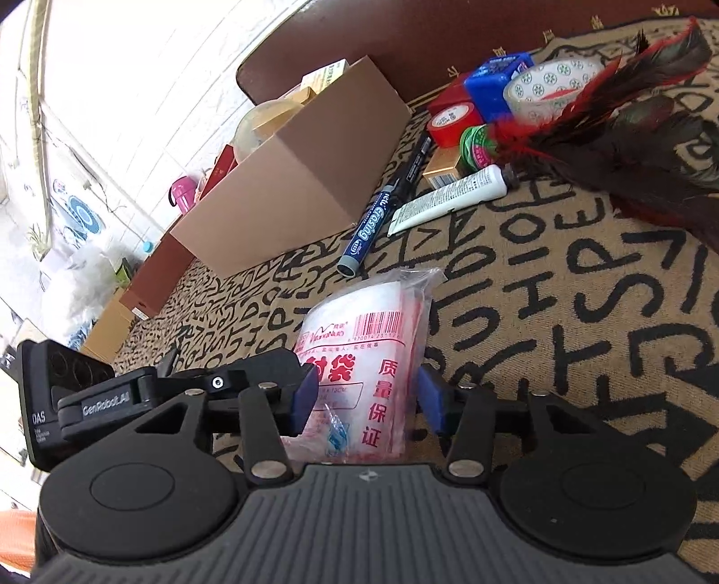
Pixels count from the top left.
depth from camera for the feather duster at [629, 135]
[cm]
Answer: The feather duster at [629, 135] is at a depth of 13.7 centimetres.
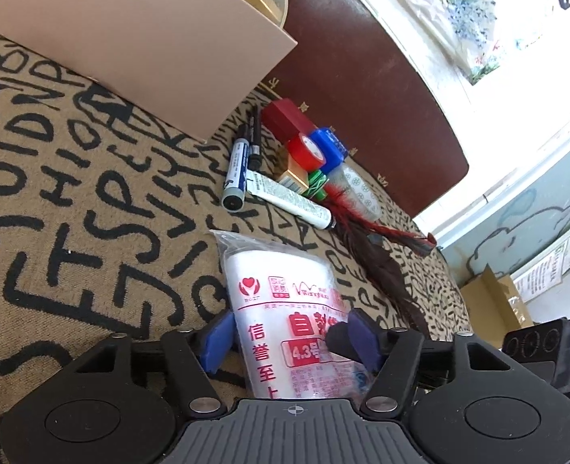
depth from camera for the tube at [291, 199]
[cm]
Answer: The tube at [291, 199] is at a depth of 29.2 centimetres.
